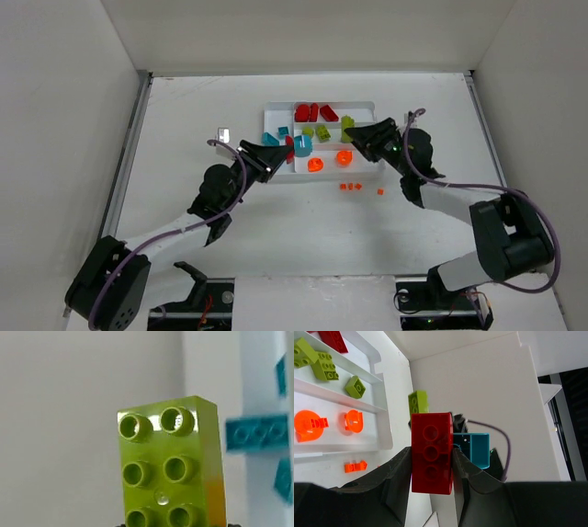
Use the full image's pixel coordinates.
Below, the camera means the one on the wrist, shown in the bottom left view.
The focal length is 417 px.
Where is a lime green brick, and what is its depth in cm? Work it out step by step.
Pixel: (170, 493)
Edge pixels: (124, 498), (223, 490)
Span in pixels = √((223 - 124)² + (498 - 490)²) = 99 px
Real span ≈ 3.4 cm
Distance = focal length · real span / span in pixels = 417 · 3.4 / 99 = 14.3 cm
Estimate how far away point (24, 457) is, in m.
0.788
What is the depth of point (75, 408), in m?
0.817
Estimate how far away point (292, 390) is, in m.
0.316
